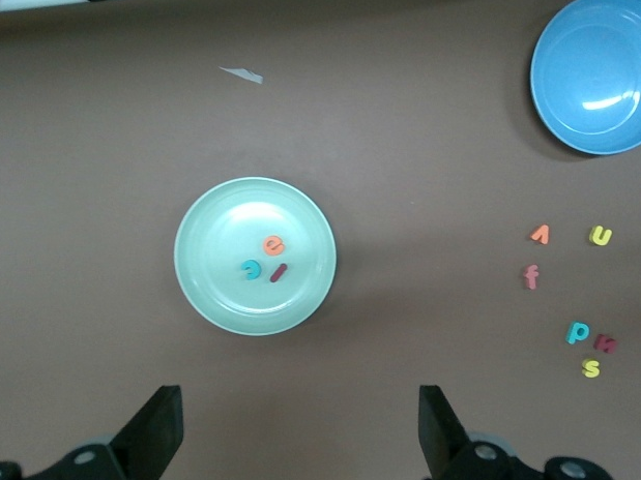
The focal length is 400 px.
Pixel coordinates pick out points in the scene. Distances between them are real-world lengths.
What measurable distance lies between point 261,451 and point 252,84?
1.588 feet

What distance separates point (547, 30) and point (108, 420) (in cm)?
75.0

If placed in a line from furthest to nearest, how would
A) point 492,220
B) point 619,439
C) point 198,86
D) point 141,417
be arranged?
point 619,439 > point 492,220 > point 198,86 > point 141,417

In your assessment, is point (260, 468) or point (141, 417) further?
point (260, 468)

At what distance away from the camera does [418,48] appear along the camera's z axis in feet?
1.638

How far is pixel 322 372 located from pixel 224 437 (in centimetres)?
16.0

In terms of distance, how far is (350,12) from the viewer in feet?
1.613

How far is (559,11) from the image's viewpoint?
481 mm

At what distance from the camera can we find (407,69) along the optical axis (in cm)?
50.1

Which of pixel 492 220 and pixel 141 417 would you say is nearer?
pixel 141 417

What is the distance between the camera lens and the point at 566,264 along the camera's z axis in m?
0.537

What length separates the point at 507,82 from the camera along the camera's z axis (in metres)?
0.508

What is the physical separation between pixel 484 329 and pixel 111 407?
0.510 metres

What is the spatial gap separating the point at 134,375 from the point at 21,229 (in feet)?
0.758

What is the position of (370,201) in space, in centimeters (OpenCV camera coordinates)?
(6.4, -5.0, 51.6)

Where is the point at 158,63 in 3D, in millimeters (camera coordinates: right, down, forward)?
(-196, -214, 488)

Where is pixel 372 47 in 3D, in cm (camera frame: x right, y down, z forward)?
(6.5, -24.0, 49.7)

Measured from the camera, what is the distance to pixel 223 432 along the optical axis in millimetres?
540

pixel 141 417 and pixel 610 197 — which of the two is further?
pixel 610 197

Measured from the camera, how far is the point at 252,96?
1.630 ft

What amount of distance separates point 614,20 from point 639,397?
20.28 inches

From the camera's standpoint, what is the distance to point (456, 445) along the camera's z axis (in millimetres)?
112

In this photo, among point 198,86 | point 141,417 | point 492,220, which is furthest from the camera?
point 492,220
